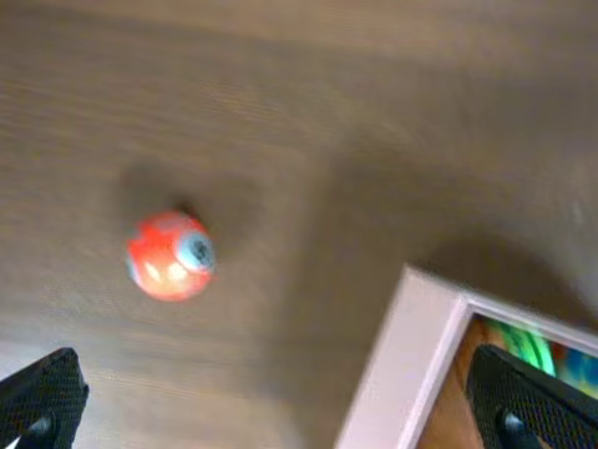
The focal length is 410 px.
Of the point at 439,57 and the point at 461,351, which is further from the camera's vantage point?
the point at 439,57

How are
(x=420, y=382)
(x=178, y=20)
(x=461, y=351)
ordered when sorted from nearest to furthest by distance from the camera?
(x=420, y=382) < (x=461, y=351) < (x=178, y=20)

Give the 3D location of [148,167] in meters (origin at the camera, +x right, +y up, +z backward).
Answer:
(-0.118, 0.045, -0.312)

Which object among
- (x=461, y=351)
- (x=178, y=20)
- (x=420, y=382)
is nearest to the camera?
(x=420, y=382)

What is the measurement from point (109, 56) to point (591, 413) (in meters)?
0.350

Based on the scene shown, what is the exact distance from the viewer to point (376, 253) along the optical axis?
0.318 m

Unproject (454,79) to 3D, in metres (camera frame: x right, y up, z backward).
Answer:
(0.118, 0.111, -0.313)

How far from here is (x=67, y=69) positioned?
1.010 ft

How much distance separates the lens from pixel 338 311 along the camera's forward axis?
1.047ft

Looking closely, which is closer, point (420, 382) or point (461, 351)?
point (420, 382)

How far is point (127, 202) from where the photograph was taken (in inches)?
12.32

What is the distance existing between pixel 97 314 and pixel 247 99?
0.683ft

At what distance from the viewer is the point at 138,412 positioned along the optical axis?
31.9cm

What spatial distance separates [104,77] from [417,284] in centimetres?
28.1

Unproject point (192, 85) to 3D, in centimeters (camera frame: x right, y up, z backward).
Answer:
(-8.3, 10.8, -31.0)

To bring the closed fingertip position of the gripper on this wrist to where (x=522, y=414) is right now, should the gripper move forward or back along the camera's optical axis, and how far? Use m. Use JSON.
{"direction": "back", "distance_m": 0.017}

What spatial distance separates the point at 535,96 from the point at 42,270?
408mm

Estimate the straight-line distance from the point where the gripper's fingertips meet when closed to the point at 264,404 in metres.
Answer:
0.252

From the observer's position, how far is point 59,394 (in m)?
0.083

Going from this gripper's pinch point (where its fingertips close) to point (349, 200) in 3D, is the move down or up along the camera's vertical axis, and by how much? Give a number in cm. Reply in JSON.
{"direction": "up", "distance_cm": 5.3}

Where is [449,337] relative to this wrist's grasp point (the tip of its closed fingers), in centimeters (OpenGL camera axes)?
(8.5, -2.6, -12.3)

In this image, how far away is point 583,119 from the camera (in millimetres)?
316

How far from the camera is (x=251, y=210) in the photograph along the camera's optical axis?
0.315 metres

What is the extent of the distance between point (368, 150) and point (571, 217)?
0.540 ft

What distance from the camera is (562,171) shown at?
0.317 meters

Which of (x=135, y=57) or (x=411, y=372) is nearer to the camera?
(x=411, y=372)

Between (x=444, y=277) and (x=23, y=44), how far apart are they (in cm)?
37.8
